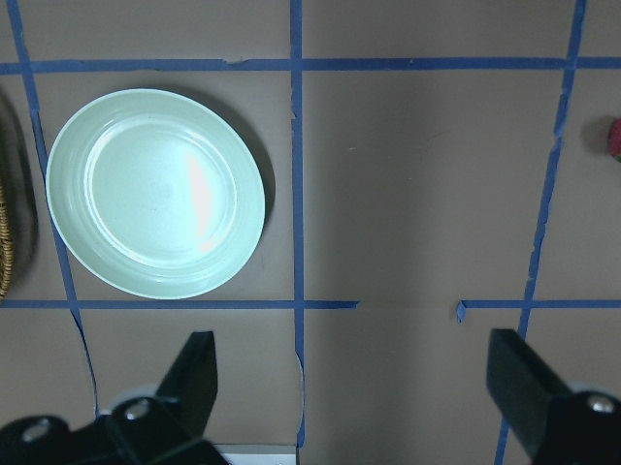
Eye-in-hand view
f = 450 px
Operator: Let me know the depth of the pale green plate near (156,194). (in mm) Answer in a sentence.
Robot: The depth of the pale green plate near (156,194) is 428 mm.
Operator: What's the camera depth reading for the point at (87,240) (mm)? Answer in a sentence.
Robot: The distance between the camera and the point at (87,240) comes out to 433 mm.
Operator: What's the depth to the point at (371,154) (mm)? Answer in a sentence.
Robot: The point at (371,154) appears at a camera distance of 420 mm.
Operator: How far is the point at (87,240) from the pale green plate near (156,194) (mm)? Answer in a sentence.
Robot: From the point at (87,240) to the pale green plate near (156,194) it is 81 mm.
